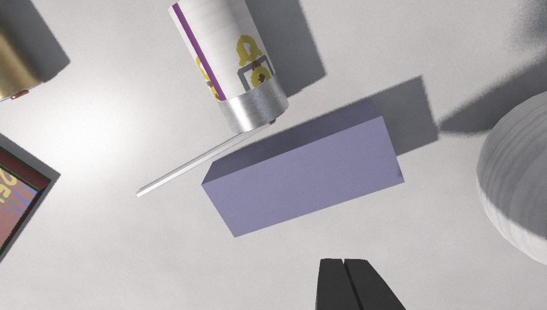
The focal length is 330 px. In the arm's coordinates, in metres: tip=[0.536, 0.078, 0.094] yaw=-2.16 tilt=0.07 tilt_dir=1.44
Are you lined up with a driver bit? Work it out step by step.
Driver bit: at (200, 159)
Going straight down, the gripper lands at: (333, 203)
Error right in the image ≈ -0.062 m
Error up in the image ≈ 0.008 m
Image right, in the arm's axes = (cos(yaw), sin(yaw)) = (cos(-2.16), sin(-2.16)) = (-0.556, -0.831)
Image up, in the arm's axes = (-sin(yaw), cos(yaw)) = (0.831, -0.556)
Move = error right * image right + error up * image up = -0.062 * (-0.556, -0.831) + 0.008 * (0.831, -0.556) = (0.041, 0.047) m
Target = tip + move = (0.536, 0.078) + (0.041, 0.047) = (0.577, 0.125) m
Length of the move = sqrt(0.041^2 + 0.047^2) = 0.062 m
Lined up (within 0.02 m)? 0.062 >= 0.02, so no
